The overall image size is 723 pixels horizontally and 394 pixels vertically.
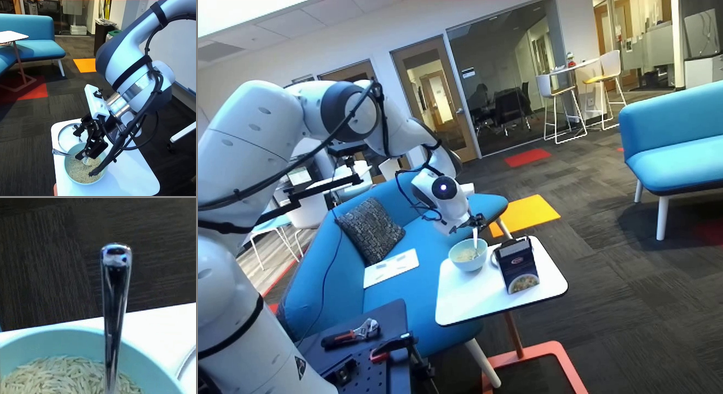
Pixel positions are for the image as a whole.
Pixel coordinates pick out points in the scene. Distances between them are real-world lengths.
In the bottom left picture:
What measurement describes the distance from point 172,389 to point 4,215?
959 mm

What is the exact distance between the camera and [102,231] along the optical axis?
107.9 cm

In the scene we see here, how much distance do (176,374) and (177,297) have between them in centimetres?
73.8

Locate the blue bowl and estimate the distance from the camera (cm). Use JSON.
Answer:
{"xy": [161, 388], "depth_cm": 22.1}

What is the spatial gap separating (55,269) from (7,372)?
0.81 meters

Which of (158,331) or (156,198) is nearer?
(158,331)

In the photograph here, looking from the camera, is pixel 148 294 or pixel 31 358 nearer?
pixel 31 358

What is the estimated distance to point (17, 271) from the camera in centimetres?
101.7

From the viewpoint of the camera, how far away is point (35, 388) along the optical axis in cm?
23.0

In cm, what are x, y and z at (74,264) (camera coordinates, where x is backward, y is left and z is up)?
(-103.2, 6.3, 8.2)

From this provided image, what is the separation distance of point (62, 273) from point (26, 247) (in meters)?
0.13

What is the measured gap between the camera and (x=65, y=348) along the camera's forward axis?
0.23 m

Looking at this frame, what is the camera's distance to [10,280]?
3.295 ft

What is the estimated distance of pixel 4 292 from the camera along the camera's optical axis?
3.247 ft

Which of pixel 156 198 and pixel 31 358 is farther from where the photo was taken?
pixel 156 198

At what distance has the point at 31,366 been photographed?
0.23m

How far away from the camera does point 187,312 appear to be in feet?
1.03

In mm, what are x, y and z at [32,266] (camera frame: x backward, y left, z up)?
(-1025, 172, 78)

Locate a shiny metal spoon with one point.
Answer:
[114,289]
